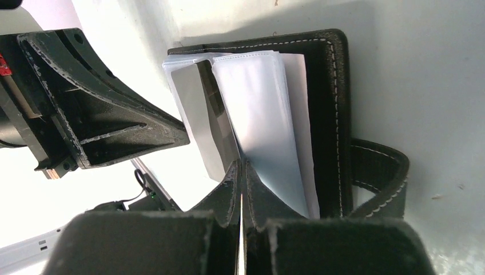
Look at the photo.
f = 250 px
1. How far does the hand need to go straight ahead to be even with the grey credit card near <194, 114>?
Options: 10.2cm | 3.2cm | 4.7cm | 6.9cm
3.2cm
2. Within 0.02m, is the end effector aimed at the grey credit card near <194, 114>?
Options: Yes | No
No
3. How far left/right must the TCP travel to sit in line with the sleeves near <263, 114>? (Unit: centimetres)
Right by 1.1cm
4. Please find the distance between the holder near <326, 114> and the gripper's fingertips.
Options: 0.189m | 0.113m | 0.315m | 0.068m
0.068m
